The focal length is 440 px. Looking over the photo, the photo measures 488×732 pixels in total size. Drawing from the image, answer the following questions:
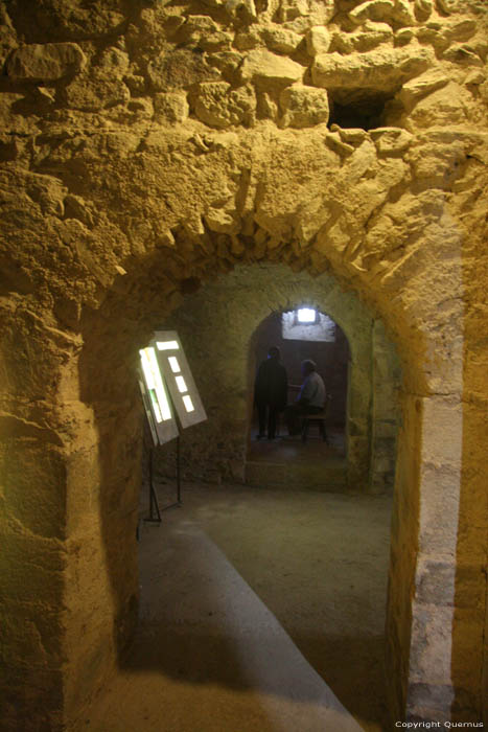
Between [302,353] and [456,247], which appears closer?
[456,247]

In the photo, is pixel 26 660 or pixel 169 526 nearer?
pixel 26 660

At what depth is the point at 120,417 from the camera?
2.58 meters

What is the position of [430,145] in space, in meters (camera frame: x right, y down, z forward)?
(0.76, -0.90, 1.82)

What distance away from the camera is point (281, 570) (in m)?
3.79

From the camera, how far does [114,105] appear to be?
1.94 metres

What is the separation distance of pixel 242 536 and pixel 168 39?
13.4 feet

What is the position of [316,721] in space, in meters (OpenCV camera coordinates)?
(0.36, 1.79, 2.23)

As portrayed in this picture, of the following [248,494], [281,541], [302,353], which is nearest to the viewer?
[281,541]

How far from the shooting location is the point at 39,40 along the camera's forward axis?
197 cm

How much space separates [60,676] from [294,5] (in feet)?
10.3

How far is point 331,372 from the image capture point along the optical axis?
1015 cm

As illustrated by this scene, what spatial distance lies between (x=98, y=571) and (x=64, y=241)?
1635 mm

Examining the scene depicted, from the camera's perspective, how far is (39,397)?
198 cm

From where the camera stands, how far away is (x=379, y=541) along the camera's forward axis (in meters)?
4.45

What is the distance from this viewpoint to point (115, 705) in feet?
7.55

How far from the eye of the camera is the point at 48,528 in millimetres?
2023

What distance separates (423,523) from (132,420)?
1.74 metres

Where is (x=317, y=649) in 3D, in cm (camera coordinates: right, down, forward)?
(45, 176, 275)

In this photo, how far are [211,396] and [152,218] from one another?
4.35 m

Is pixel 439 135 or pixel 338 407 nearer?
pixel 439 135

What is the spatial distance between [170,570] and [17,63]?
11.7 feet

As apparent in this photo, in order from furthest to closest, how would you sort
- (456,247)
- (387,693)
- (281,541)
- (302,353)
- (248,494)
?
(302,353)
(248,494)
(281,541)
(387,693)
(456,247)
